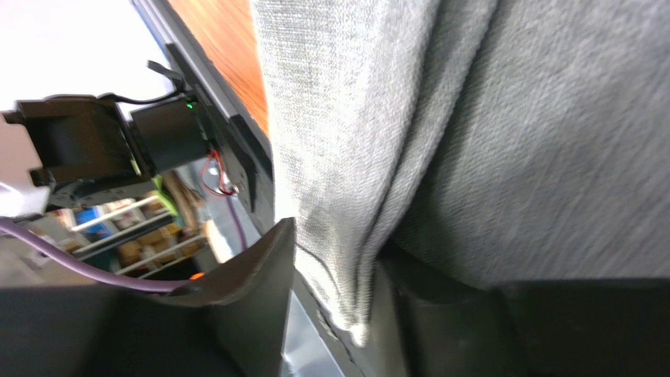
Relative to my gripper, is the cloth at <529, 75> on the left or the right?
right
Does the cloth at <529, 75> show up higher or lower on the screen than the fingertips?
higher
